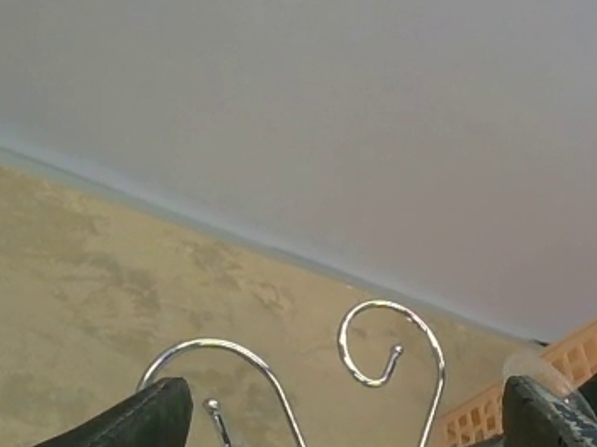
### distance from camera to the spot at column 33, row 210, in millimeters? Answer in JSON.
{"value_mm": 656}

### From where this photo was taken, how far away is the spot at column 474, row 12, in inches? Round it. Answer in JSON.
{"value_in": 24}

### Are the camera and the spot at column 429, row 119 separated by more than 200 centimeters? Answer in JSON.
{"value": false}

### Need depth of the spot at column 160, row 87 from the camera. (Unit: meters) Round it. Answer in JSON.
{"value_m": 0.66}

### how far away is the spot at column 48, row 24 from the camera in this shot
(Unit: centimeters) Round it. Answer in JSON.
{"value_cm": 61}

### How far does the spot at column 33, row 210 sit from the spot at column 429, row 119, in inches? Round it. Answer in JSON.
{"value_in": 16}

